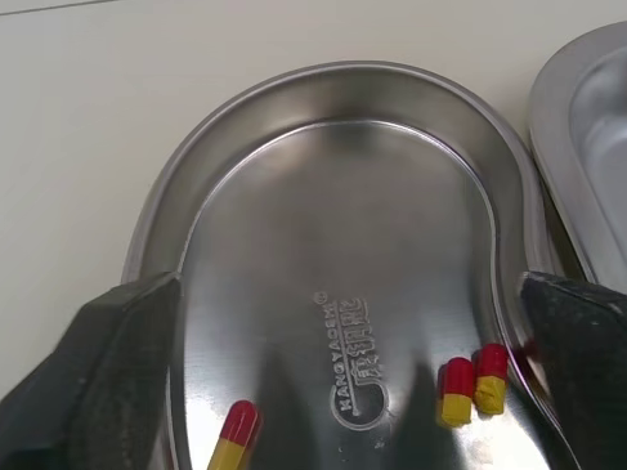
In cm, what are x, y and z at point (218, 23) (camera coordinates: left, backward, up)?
(4.1, -22.0, 9.2)

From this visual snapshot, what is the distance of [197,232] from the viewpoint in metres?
0.154

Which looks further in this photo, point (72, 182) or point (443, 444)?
point (72, 182)

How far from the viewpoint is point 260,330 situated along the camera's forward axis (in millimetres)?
138

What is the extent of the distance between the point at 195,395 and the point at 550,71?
0.485 feet

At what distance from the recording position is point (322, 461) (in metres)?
0.120

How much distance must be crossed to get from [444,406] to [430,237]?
0.050 m

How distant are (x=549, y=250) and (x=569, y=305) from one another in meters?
0.052

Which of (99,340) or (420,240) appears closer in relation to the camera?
(99,340)

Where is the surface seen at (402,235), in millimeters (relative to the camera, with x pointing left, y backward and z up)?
(-27, -152, 0)

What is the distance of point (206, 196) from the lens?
16.1cm

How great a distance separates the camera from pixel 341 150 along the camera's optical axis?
0.550 feet

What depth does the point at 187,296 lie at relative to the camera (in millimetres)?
143

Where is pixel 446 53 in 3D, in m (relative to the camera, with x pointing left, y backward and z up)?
(-0.053, -0.201, 0.072)

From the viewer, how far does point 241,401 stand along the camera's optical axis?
4.97 inches

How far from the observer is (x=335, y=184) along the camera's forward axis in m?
0.162

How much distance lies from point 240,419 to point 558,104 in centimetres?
13.1

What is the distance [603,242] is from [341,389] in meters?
0.076

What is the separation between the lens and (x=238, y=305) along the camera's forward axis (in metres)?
0.142

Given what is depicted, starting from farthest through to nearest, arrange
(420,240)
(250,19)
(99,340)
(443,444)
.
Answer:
(250,19), (420,240), (443,444), (99,340)

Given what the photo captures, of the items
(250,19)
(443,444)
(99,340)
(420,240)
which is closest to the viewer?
(99,340)

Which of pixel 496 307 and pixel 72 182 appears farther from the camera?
pixel 72 182
